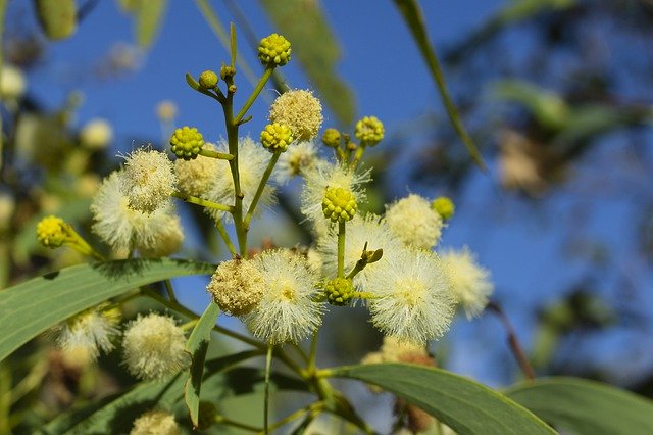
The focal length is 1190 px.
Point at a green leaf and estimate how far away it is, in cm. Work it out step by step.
Location: (198, 359)
Edges: (193, 426), (209, 303)
Size in the image = √((209 − 193)² + (426 − 303)²) = 124 px
True size ≈ 1.5 cm
Distance = focal length × true size / size in the image = 1190 × 1.5 / 124 = 14.4 cm
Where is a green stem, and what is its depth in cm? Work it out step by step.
Location: (261, 187)
Edges: (245, 227), (278, 151)
Size in the image = √((278 − 245)² + (227 − 151)²) = 83 px
True size ≈ 1.1 cm
Distance = focal length × true size / size in the image = 1190 × 1.1 / 83 = 15.8 cm
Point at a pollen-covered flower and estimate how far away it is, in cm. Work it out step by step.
Location: (285, 299)
Edges: (284, 342), (286, 250)
Size in the image = √((286 − 284)² + (342 − 250)²) = 92 px
True size ≈ 1.2 cm
Distance = focal length × true size / size in the image = 1190 × 1.2 / 92 = 15.5 cm
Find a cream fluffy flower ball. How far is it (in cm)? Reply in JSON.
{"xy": [154, 347], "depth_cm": 16.6}
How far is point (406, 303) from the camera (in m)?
0.158
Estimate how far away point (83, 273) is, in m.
0.167
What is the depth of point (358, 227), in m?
0.164
